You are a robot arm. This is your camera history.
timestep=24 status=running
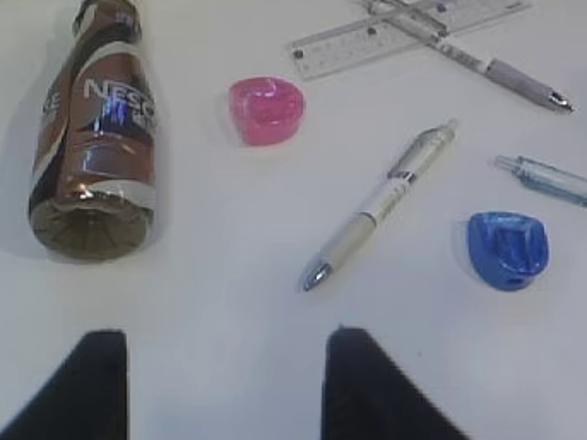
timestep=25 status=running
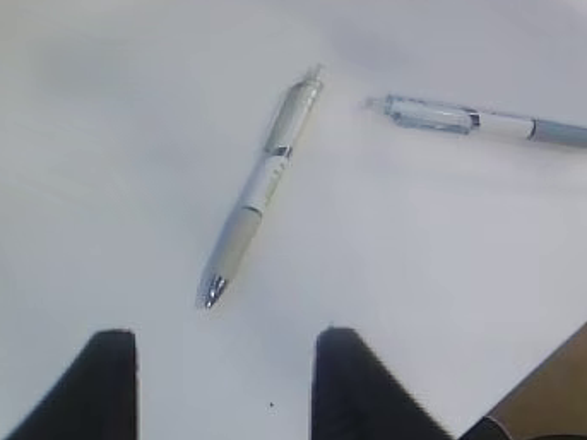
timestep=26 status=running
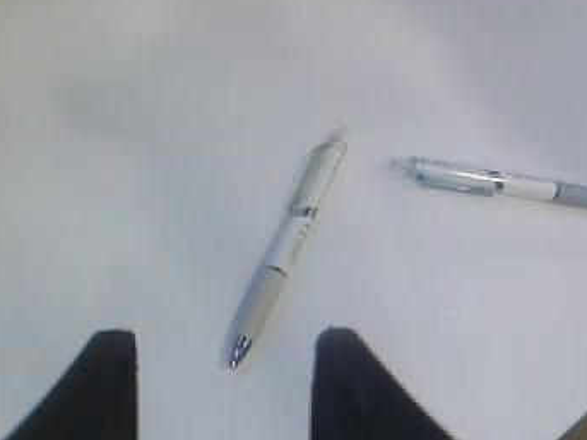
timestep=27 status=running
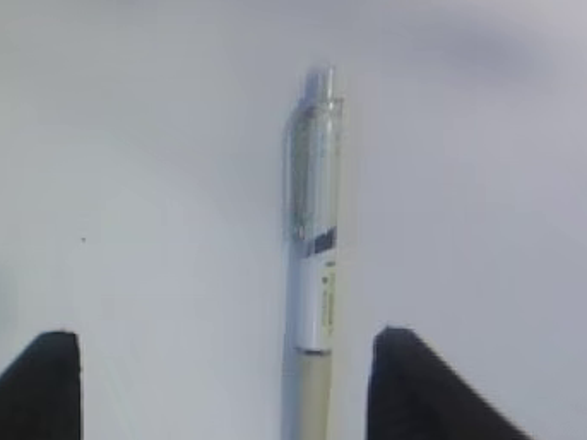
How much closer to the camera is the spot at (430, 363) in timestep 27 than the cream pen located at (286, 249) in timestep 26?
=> 13.0 inches
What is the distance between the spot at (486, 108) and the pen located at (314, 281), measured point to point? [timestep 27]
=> 3.2 inches
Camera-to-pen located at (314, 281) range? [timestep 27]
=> 10.9 inches
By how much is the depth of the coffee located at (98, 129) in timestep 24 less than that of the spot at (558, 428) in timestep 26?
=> 3.1 inches
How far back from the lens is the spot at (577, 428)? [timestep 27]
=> 12.0 inches
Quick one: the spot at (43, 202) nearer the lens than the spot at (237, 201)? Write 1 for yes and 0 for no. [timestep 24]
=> 1
